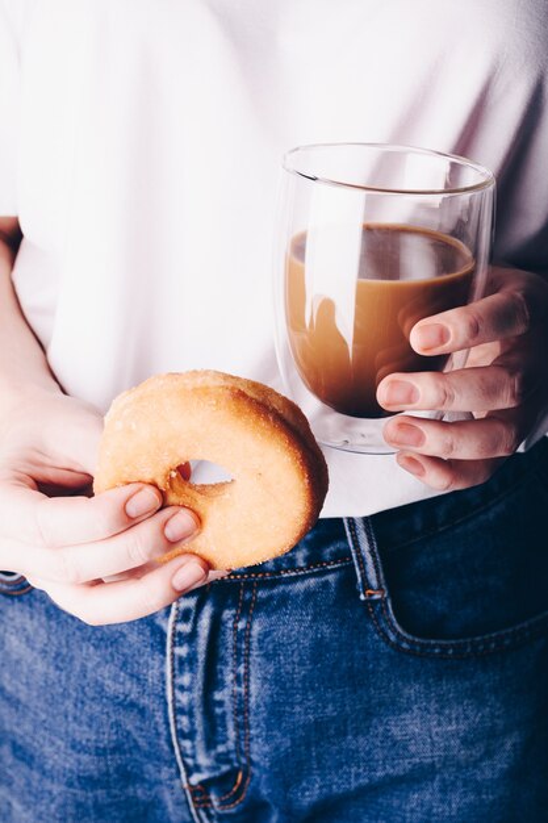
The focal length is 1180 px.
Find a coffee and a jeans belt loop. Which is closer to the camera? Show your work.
Coffee: pixel (376, 312), depth ≈ 44.5 cm
Jeans belt loop: pixel (365, 558), depth ≈ 53.5 cm
Compare the depths: 44.5 < 53.5
Closer to the camera: coffee
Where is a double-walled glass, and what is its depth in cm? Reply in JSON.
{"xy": [372, 272], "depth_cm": 44.0}
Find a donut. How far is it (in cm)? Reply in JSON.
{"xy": [230, 445], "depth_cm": 45.2}
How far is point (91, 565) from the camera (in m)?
0.457
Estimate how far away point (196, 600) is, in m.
0.532
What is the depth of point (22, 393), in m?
0.535
